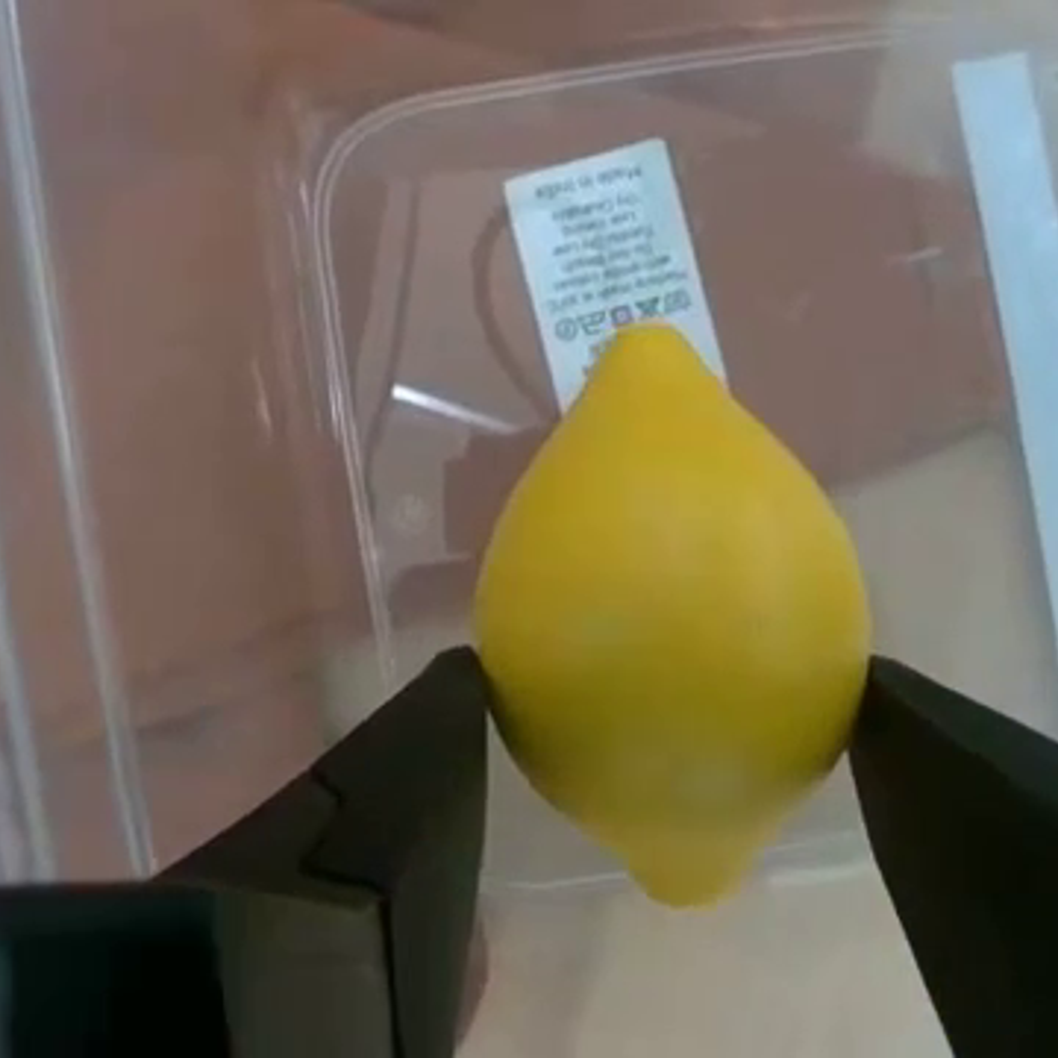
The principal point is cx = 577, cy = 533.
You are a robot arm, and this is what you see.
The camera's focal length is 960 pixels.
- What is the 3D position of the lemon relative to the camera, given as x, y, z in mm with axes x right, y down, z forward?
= (10, 7, 92)
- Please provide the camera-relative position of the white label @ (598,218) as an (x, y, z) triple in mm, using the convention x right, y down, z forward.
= (5, -49, 146)
